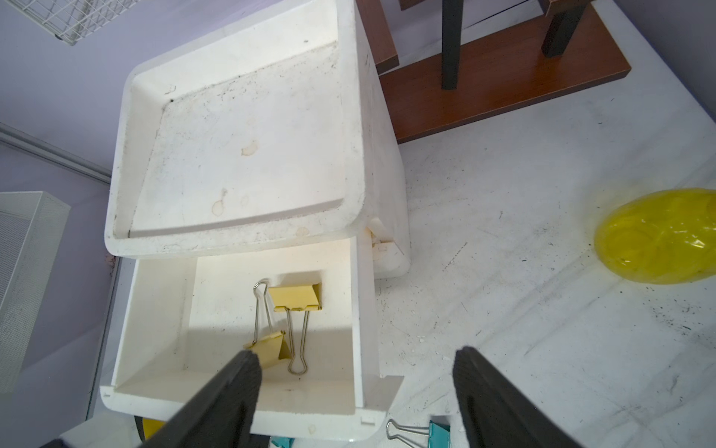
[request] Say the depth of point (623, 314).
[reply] approximately 30 centimetres
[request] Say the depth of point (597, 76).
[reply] approximately 37 centimetres
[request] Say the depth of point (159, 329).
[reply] approximately 27 centimetres
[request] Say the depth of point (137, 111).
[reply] approximately 28 centimetres
